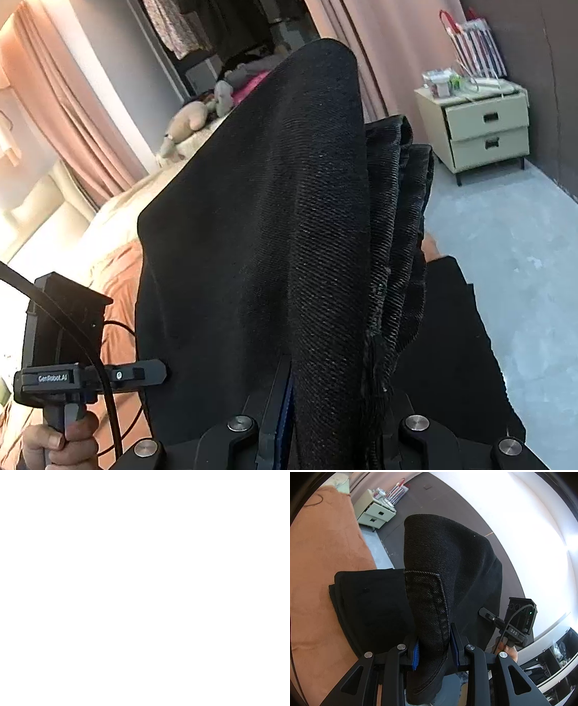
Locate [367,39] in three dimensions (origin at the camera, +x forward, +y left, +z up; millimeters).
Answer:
(1259, -324, 919)

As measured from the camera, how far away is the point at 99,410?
0.345 metres

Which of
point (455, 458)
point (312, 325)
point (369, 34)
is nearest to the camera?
point (455, 458)

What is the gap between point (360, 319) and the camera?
0.073 m

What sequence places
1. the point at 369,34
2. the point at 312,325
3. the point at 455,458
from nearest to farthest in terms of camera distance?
the point at 455,458 < the point at 312,325 < the point at 369,34

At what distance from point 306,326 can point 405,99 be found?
1.560 m

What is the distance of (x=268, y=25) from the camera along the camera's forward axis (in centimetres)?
164.0

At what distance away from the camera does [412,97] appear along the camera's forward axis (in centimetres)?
136.7

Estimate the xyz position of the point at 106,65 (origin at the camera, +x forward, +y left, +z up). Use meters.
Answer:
(1.394, 1.026, 0.963)

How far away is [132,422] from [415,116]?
1.578 meters

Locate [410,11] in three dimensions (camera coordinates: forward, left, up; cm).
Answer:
(117.2, -51.2, 108.4)

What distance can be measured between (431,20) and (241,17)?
1035mm

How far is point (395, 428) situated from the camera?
66 mm

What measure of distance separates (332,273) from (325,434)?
0.130 ft

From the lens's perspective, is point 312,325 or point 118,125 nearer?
point 312,325

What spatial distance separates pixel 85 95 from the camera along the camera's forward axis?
140.1 centimetres

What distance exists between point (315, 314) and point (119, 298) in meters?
0.644

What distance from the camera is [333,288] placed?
0.246ft

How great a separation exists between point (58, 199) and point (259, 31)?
152.1 cm

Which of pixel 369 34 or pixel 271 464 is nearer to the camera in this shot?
pixel 271 464

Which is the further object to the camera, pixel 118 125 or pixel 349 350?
pixel 118 125

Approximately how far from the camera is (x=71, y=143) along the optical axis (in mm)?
1518

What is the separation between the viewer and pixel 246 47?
1.676 meters
